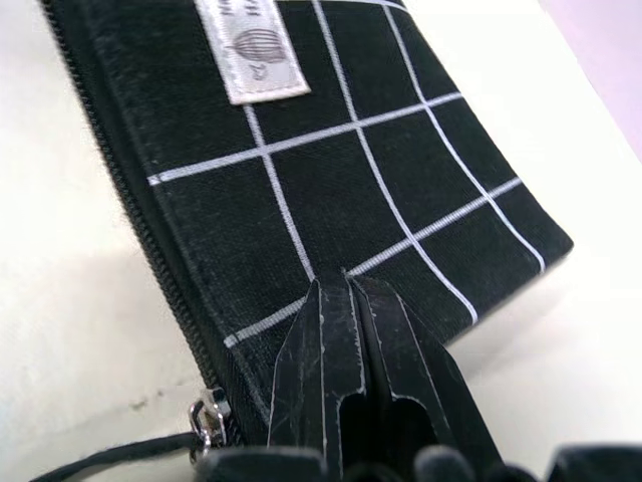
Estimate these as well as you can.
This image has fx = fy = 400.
Input: What's the camera's distance to the surface at <561, 249>?
Output: Measured from the camera, the surface at <561, 249> is 16.1 centimetres away.
Input: Compute the depth of the surface at <429, 231> in camera coordinates.
Output: Judging by eye, the surface at <429, 231> is 13.2 centimetres from the camera.
Input: How far does the camera sit from the surface at <329, 149>?
Output: Measured from the camera, the surface at <329, 149> is 12.4 centimetres away.
Input: What's the 3D distance the surface at <329, 149> to the surface at <443, 76>?
Output: The distance separating the surface at <329, 149> and the surface at <443, 76> is roughly 7.6 centimetres.
Input: The surface at <375, 23> vs the surface at <400, 249>: is the first one nearer the camera?
Output: No
Input: How far away from the viewer does the surface at <443, 76> sit?
Output: The distance between the lens and the surface at <443, 76> is 16.5 centimetres.
